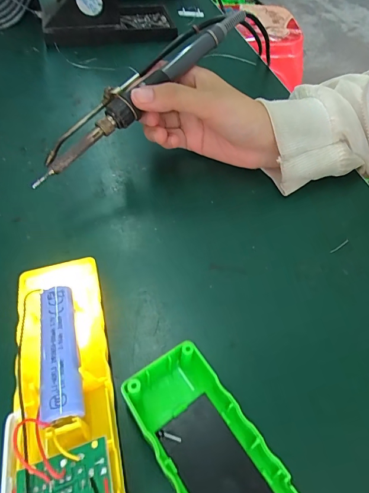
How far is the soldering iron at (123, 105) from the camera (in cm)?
25.6
